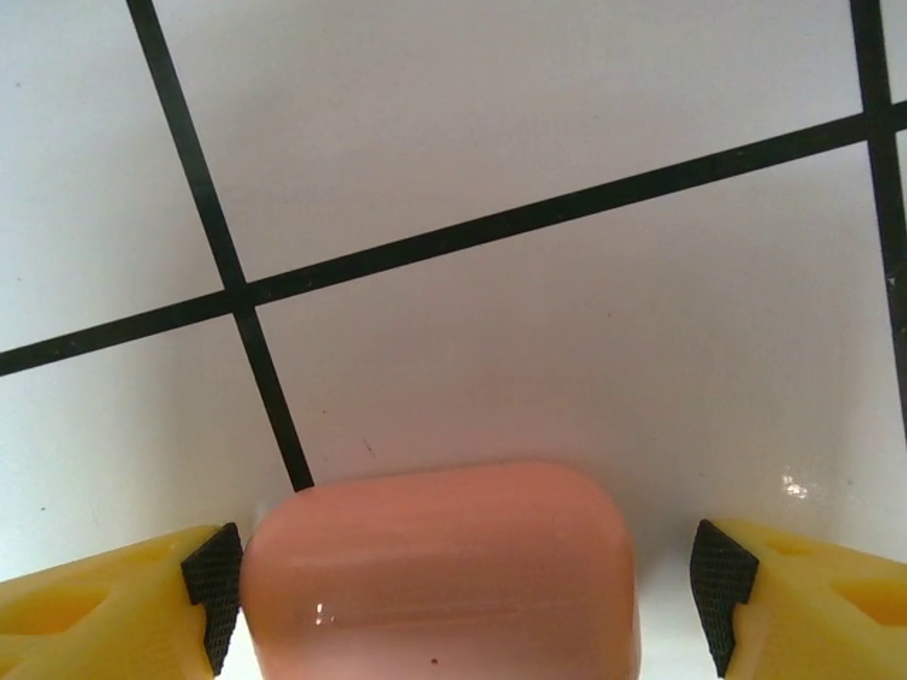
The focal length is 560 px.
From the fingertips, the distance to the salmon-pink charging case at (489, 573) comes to 0.02 m.
